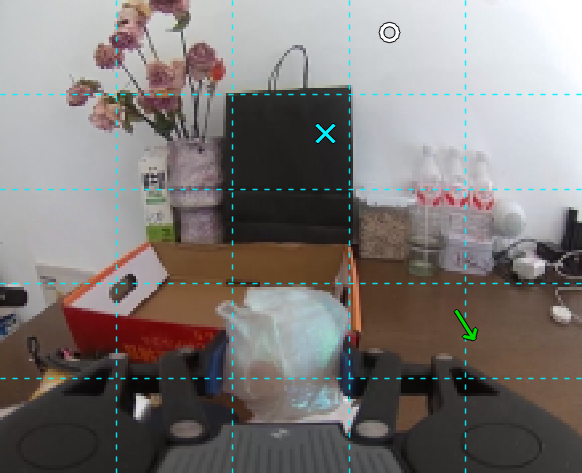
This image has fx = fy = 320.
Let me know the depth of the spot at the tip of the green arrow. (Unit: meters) 0.342
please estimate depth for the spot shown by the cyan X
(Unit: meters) 0.551
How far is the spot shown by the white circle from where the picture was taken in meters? 0.557
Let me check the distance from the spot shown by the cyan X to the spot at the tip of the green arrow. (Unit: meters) 0.413
